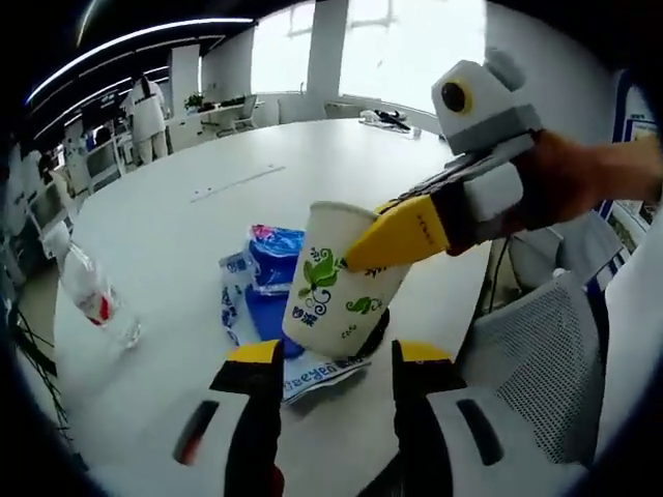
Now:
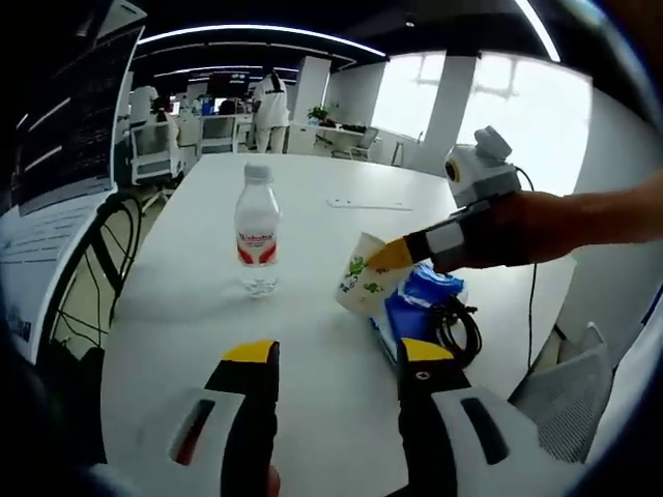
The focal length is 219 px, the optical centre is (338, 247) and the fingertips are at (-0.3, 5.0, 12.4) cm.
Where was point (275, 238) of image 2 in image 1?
[99, 291]
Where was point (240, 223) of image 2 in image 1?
[69, 292]
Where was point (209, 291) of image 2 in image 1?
[100, 358]
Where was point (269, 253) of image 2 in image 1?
[106, 306]
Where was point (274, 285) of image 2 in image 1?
[138, 327]
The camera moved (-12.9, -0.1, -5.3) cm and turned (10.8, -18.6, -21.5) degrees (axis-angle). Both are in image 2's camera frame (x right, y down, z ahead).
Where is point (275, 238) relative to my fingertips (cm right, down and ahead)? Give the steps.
Match in image 1: (99, 291)
Lens distortion: too large to triangulate
Depth by eye ≈ 23.9 cm
Right of the camera ≈ -7.1 cm
Down from the camera ≈ -0.9 cm
Offset = (right, down, depth) - fingertips = (-7.1, -0.9, 23.9) - (-0.3, 5.0, 12.4) = (-6.8, -5.9, 11.5) cm
Between the fingers? no
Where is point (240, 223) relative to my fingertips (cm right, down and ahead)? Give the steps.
Match in image 1: (69, 292)
Lens distortion: too large to triangulate
Depth by eye ≈ 21.2 cm
Right of the camera ≈ -10.2 cm
Down from the camera ≈ -2.5 cm
Offset = (right, down, depth) - fingertips = (-10.2, -2.5, 21.2) - (-0.3, 5.0, 12.4) = (-9.9, -7.5, 8.8) cm
Between the fingers? no
